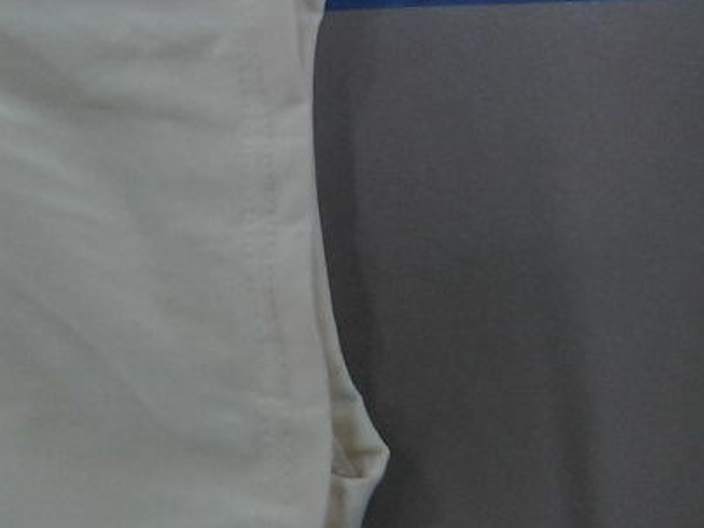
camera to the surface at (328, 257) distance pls 23.8 cm
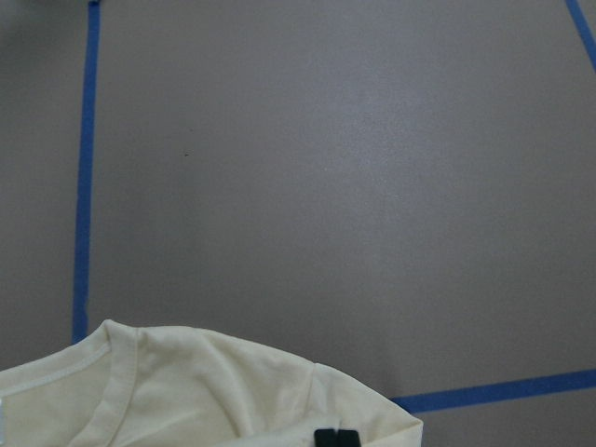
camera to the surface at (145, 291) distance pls 28.3 cm
